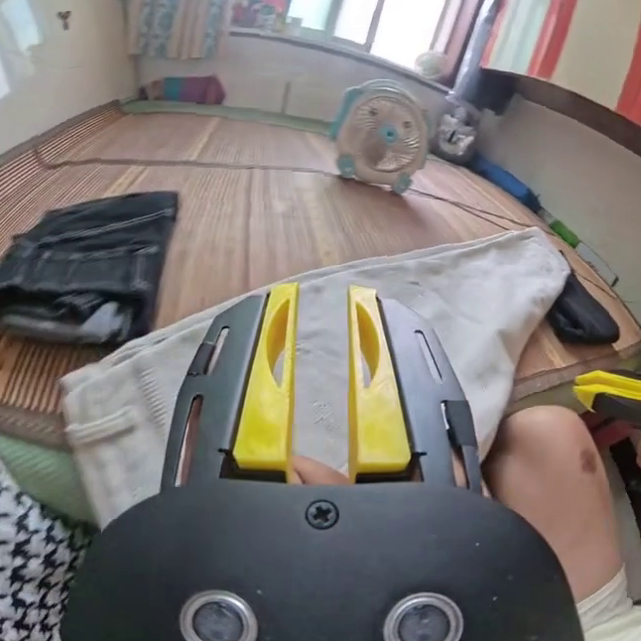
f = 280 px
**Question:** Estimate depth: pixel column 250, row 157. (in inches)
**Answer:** about 31.1 inches

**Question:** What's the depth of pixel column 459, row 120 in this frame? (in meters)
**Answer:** about 1.519 meters

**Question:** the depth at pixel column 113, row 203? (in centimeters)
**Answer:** about 36.8 centimeters

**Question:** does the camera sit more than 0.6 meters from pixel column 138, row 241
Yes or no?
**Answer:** no

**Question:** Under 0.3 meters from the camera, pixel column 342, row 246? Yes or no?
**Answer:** no

